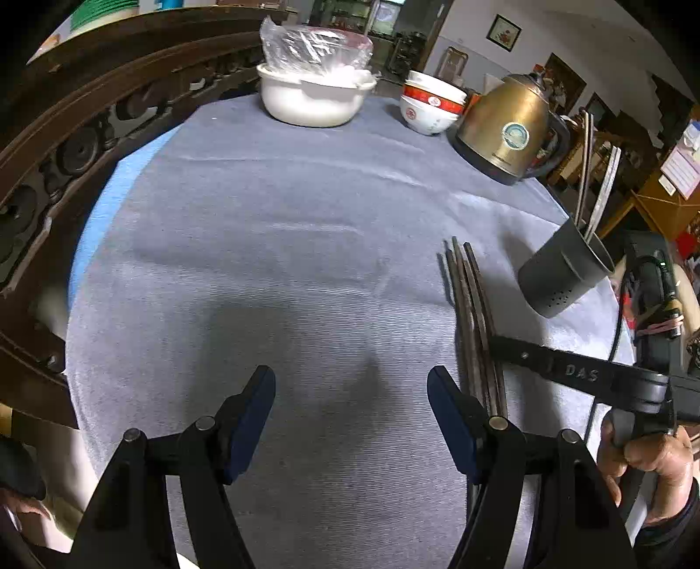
Locate a grey tablecloth and estimate the distance from the camera (m). (x=284, y=228), 0.218 m
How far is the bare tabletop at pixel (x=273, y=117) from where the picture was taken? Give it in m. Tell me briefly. I can't see the bare tabletop here.
i need the depth for the spot at (x=243, y=111)
Give it in m. Tell me briefly. About 0.328 m.
Between the spot at (x=241, y=344) and the spot at (x=226, y=187), how far is it? Give it in m. Tell me briefly. 0.163 m or so.
